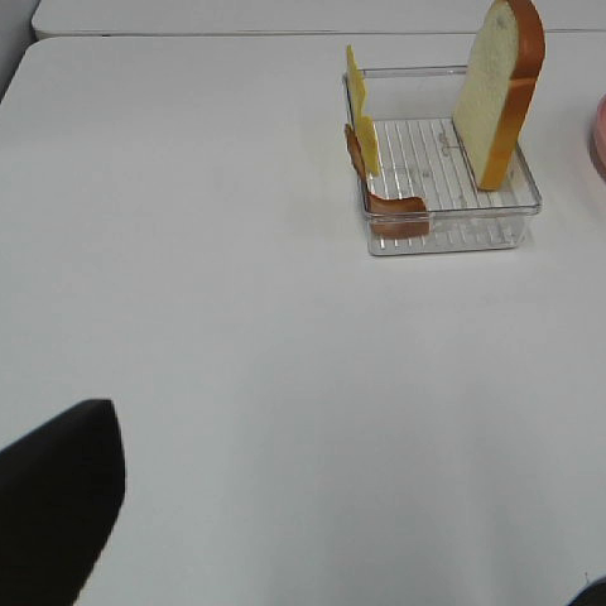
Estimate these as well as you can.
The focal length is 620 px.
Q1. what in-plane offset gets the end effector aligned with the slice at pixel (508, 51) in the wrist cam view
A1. right 10.6 centimeters, up 6.3 centimeters

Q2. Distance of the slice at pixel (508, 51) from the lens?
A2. 46.4 centimeters

